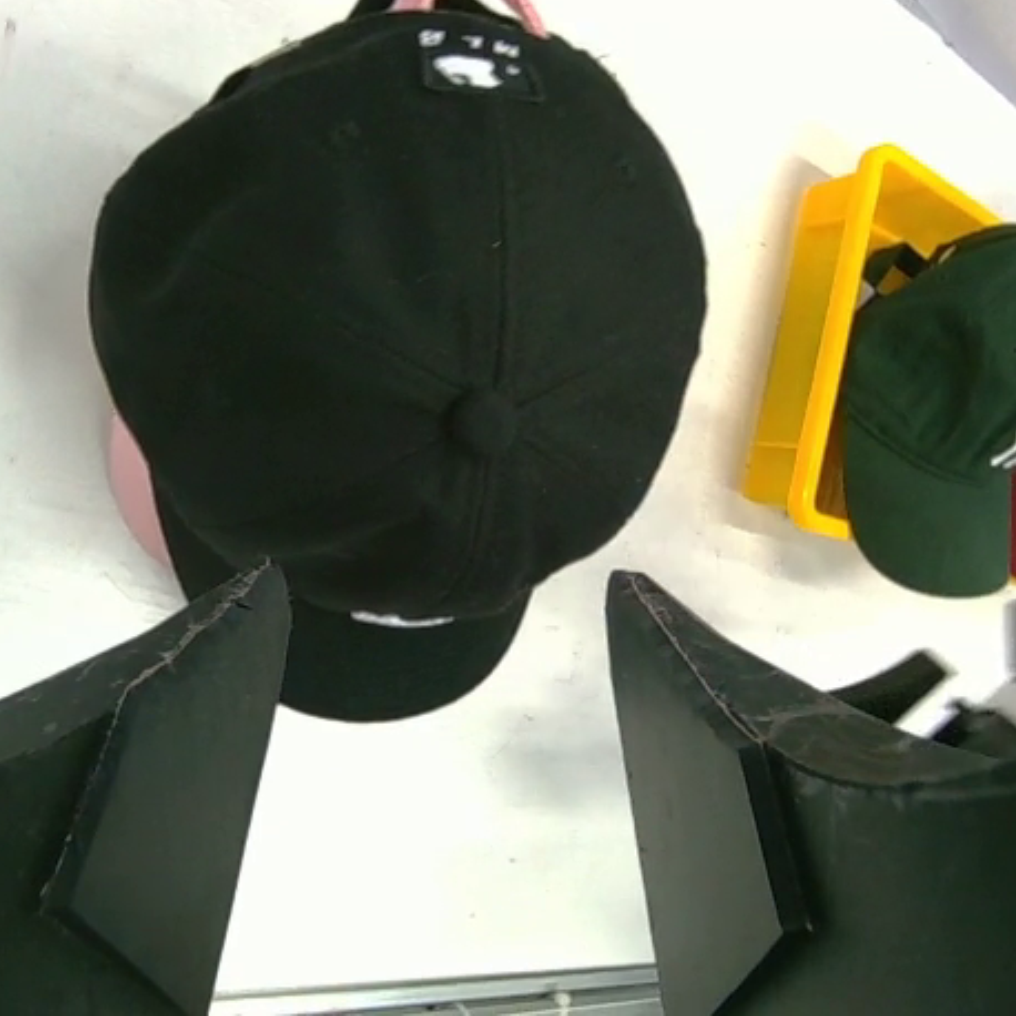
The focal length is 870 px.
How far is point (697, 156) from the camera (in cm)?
54.0
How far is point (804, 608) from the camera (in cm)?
62.9
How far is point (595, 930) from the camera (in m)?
0.554
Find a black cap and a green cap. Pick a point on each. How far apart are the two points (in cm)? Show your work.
Black cap: at (395, 296), depth ≈ 20.1 cm
Green cap: at (972, 360), depth ≈ 49.7 cm
Offset across the image ≈ 30.6 cm
Depth offset = 49.7 - 20.1 = 29.6 cm
Straight-line distance = sqrt(offset across the image^2 + depth offset^2) = sqrt(30.6^2 + 29.6^2) = 42.6 cm
